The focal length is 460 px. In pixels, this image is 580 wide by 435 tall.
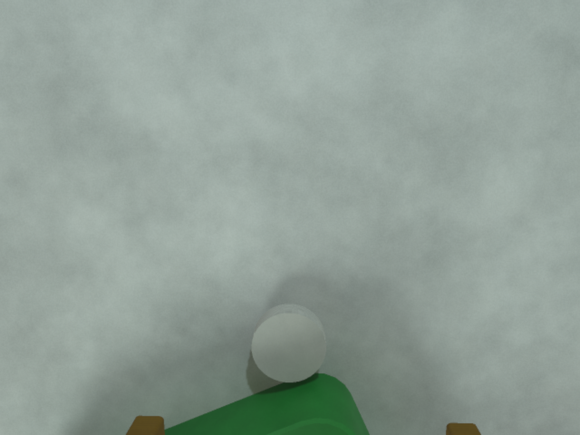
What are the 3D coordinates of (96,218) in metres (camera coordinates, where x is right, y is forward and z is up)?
(-0.122, 0.287, -0.001)

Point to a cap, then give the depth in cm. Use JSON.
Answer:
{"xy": [288, 343], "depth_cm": 28.4}

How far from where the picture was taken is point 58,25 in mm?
266

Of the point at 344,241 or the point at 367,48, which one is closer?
the point at 367,48

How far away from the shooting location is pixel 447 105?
0.270 meters

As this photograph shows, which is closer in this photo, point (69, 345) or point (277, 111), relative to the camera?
point (277, 111)

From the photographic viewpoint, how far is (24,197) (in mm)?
285

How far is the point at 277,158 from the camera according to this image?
0.278m

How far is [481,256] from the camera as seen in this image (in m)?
0.287

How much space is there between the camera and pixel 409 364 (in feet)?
0.990

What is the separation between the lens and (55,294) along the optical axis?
0.975 ft

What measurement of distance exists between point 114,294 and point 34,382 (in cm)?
8.7

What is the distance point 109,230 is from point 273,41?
154 mm

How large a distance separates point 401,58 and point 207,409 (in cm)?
25.8

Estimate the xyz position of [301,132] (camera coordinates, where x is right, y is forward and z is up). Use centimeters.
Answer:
(0.7, 27.5, 5.1)

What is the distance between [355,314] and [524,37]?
0.636ft

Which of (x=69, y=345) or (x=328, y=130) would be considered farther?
(x=69, y=345)

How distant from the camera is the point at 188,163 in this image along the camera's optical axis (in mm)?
280
